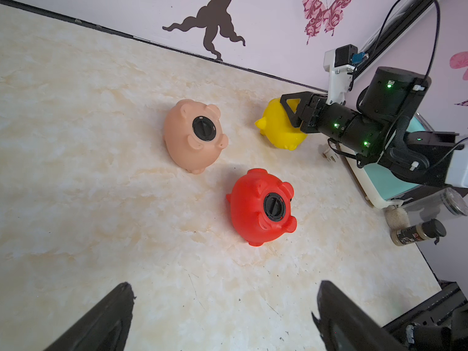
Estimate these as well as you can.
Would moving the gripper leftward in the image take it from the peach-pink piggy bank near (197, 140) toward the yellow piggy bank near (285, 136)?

no

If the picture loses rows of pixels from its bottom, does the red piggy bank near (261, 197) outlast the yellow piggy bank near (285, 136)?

no

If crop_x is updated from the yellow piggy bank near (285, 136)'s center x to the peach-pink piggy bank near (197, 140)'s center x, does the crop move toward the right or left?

left

